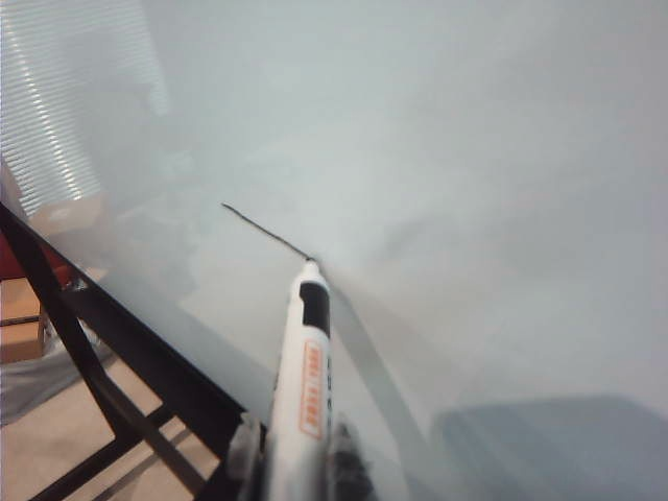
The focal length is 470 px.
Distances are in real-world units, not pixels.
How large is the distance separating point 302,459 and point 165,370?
390 mm

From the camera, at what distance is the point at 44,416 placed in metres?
1.83

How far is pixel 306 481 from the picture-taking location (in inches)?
3.40

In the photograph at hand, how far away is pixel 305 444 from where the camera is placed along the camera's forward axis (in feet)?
0.32

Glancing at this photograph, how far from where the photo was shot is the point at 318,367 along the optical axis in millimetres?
119

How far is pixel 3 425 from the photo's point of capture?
5.908ft

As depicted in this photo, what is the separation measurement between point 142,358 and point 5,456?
168.0cm

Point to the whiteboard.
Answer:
(469,157)

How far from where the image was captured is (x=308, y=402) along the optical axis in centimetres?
10.7

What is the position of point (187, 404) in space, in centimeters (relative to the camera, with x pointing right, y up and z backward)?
(-12.9, -13.1, -40.3)

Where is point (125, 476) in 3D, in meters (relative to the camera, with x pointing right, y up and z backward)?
(-0.650, -0.690, -1.446)

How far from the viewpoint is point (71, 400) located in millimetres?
1893

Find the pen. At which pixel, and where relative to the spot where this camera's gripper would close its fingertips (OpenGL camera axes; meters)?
[303,376], offset (0.000, 0.007, -0.019)

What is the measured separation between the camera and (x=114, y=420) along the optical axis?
1506mm
